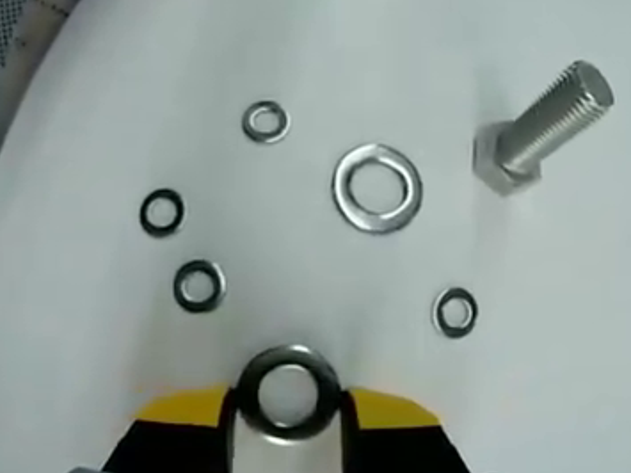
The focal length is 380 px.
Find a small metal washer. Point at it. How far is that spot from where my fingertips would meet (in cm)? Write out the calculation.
Where the fingertips would meet: pixel (283, 400), depth ≈ 12.5 cm
Small metal washer: pixel (265, 137), depth ≈ 14.7 cm
Ahead = object depth − fingertip depth = 14.7 − 12.5 = 2.2 cm
Right of the fingertips ≈ -0.7 cm
Down from the fingertips ≈ -9.8 cm
Distance = √(ahead² + right² + down²) = √(2.2² + (-0.7)² + (-9.8)²) = 10.1 cm
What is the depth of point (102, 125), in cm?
15.2
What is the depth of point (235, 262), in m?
0.14
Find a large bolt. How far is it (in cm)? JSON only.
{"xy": [511, 148], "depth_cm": 12.3}
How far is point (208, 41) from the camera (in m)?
0.16
